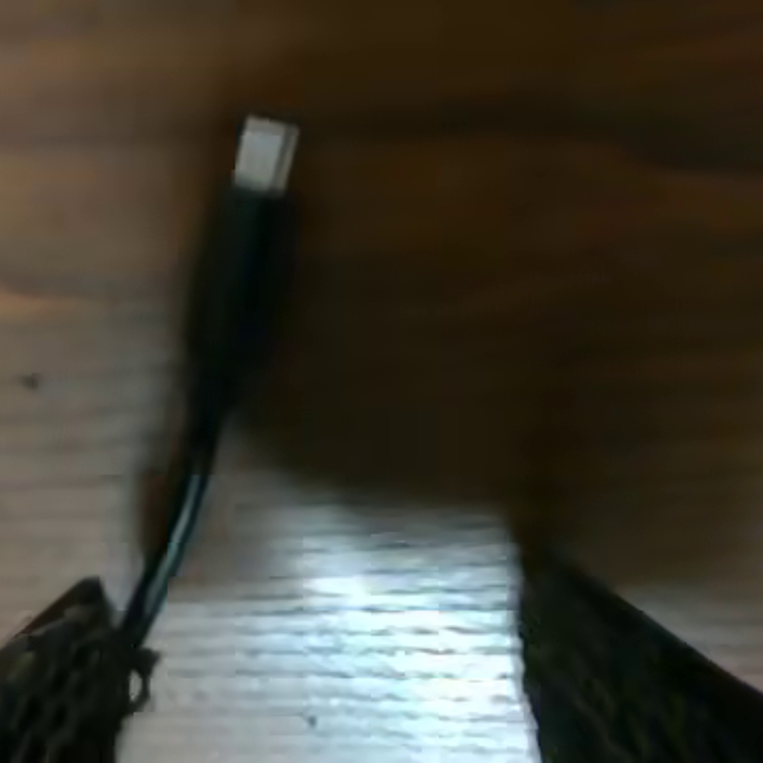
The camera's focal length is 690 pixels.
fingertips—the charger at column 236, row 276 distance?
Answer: Approx. 49 mm.
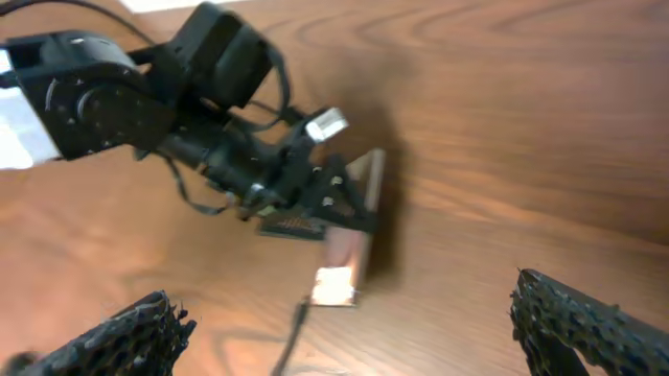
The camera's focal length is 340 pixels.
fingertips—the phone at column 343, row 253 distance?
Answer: Approx. 227 mm.
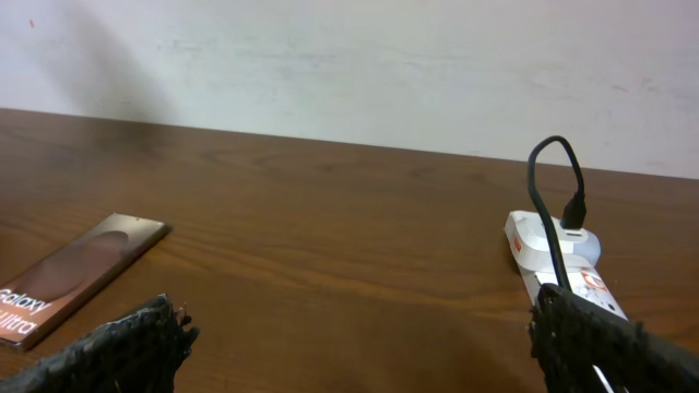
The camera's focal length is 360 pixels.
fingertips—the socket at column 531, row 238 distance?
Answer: Approx. 281 mm.
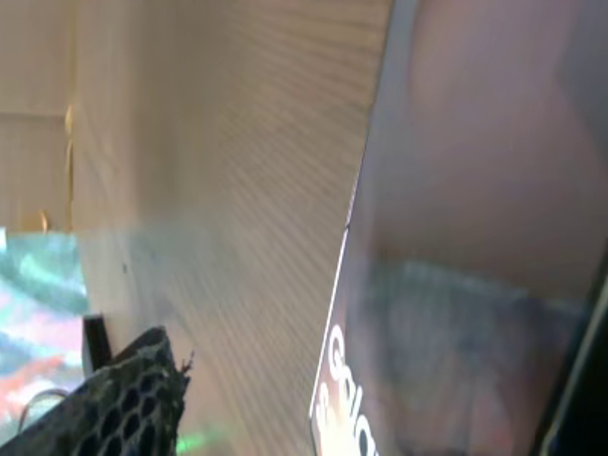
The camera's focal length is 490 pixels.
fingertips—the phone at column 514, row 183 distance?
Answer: Approx. 50 mm.
